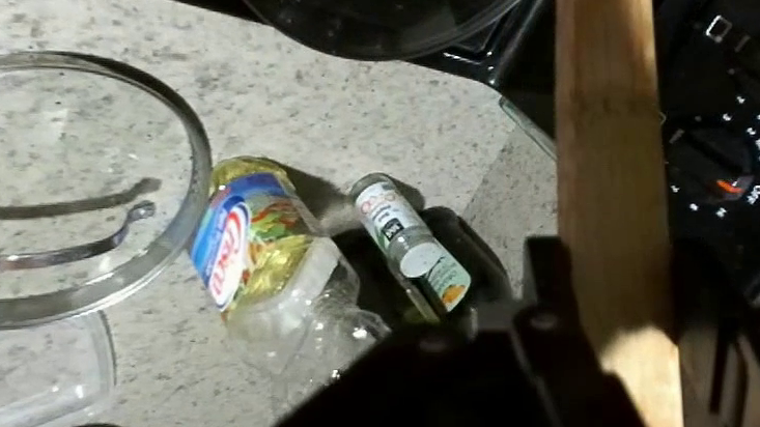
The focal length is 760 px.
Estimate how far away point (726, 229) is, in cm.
48.6
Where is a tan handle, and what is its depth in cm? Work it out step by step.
Pixel: (610, 147)
Edge pixels: (557, 147), (659, 140)
Size in pixels = √((659 - 557)² + (147 - 140)²) = 102 px
Real size ≈ 2.4 cm
Depth = focal length · real size / size in pixels = 760 · 2.4 / 102 = 17.9 cm
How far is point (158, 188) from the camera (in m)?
0.59
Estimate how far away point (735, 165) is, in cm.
46.4
